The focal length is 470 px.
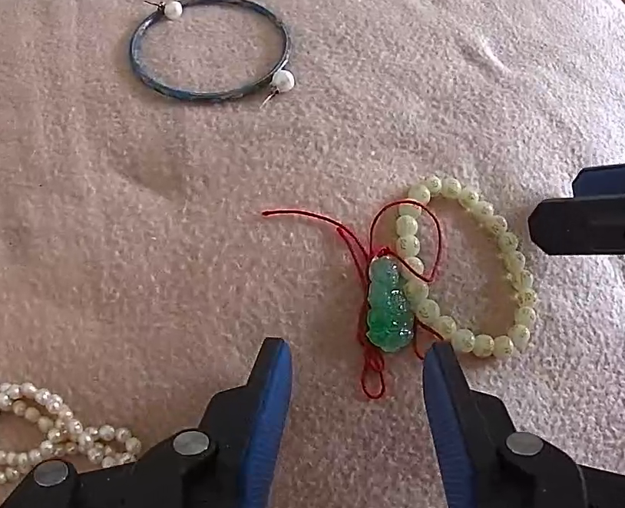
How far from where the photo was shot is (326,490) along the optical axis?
4.77 inches

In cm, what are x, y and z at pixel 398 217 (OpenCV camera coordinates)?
(3.0, -1.3, 16.2)

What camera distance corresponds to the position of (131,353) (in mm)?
128

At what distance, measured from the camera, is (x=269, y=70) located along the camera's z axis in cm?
18.3

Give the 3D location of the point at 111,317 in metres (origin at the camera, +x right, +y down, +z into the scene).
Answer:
(-0.060, 0.019, 0.132)

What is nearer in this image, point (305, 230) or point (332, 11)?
point (305, 230)

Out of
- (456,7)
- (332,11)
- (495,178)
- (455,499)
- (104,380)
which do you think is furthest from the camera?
(456,7)

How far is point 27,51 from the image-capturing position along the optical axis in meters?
0.168

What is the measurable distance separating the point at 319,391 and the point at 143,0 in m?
0.189

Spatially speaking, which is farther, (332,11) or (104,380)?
(332,11)

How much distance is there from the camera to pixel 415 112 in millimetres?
187

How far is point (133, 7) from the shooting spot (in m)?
0.189

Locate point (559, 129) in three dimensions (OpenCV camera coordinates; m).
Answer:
(0.118, -0.060, 0.200)

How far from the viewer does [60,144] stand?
6.01 inches

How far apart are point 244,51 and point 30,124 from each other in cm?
9.3

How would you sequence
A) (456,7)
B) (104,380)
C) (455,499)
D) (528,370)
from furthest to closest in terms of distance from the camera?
(456,7) > (528,370) > (104,380) > (455,499)

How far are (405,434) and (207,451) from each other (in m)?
0.073

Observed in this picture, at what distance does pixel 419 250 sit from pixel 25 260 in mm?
131

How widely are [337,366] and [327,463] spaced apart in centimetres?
2.9

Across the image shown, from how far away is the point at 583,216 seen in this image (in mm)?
129

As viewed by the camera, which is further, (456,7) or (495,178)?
(456,7)

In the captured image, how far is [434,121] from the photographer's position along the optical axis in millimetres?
187

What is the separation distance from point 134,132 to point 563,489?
0.543 ft
